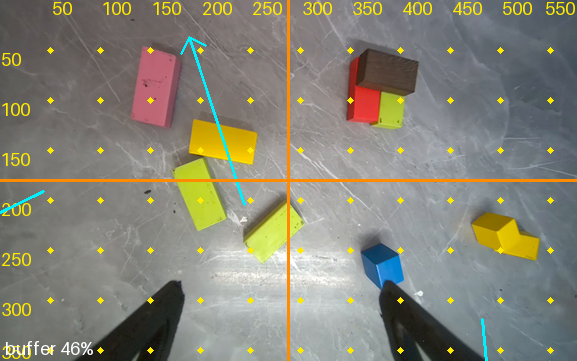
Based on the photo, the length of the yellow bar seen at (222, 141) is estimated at 6.0 centimeters.
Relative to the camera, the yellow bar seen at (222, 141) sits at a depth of 19.4 centimeters.
